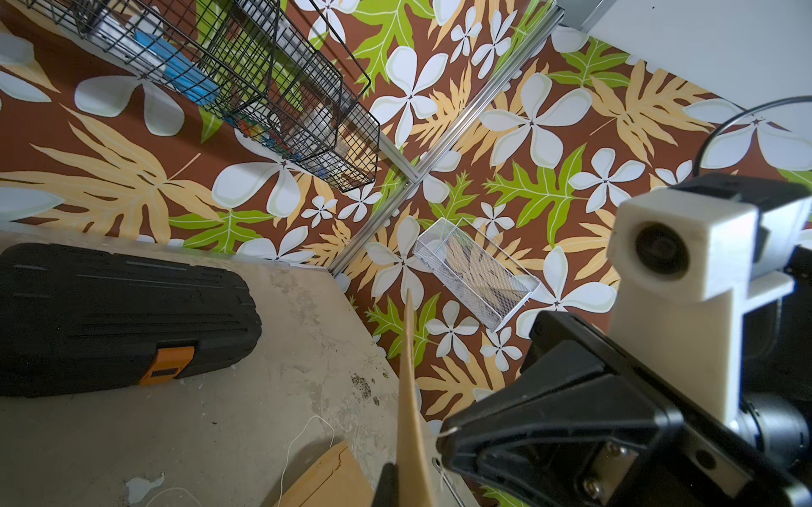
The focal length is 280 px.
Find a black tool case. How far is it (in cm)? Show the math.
Location: (109, 307)
Opposite edges: (130, 255), (130, 385)
Apparent size = 385 - 255 = 130 px
Real size ~ 13.6 cm
Distance from the camera = focal length * real size / apparent size = 280 * 13.6 / 130 = 29.3 cm
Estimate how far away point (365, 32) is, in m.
0.461
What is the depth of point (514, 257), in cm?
69.4
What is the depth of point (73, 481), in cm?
23.4
